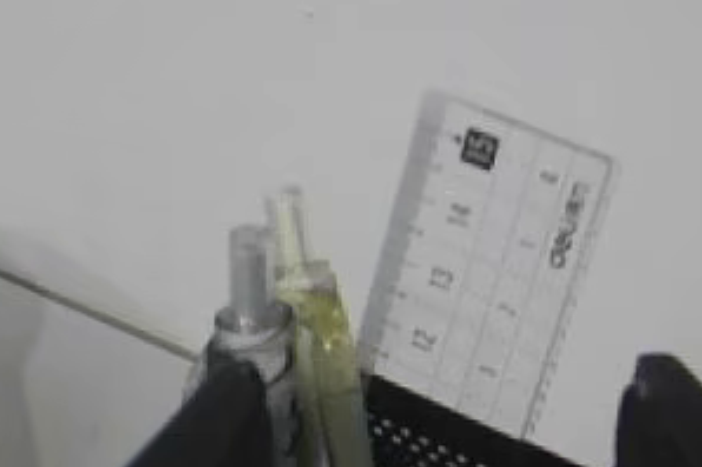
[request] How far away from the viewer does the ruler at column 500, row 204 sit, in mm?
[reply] 158mm
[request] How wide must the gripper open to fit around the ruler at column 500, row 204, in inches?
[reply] 1.1in
